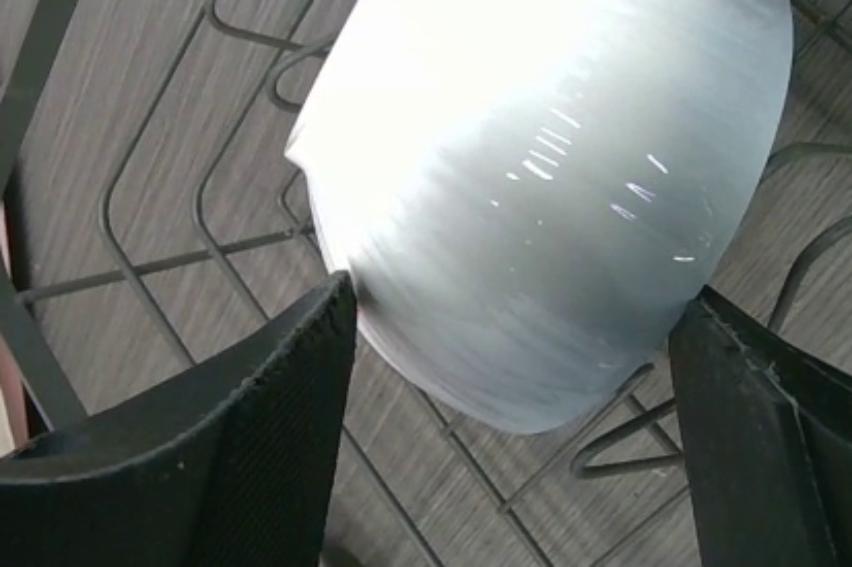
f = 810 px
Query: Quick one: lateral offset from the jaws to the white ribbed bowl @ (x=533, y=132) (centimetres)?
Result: right by 0.3
